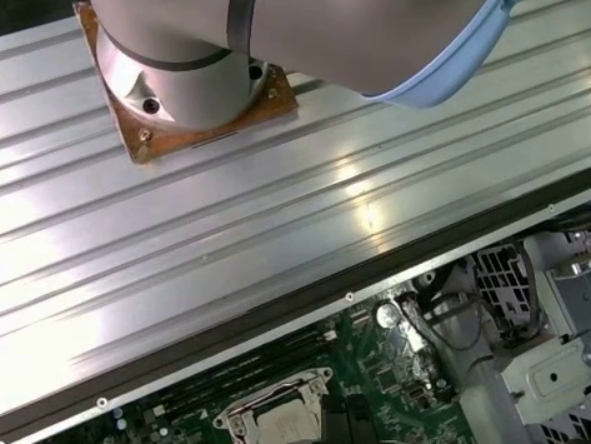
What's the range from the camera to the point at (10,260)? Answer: About 419 millimetres
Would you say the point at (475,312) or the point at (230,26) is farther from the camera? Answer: The point at (475,312)
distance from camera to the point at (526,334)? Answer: About 361 millimetres
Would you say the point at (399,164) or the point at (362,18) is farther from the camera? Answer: The point at (399,164)
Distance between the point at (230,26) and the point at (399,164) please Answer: About 246 millimetres
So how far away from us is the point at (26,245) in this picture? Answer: About 423 millimetres
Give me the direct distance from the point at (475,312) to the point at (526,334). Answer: About 85 millimetres
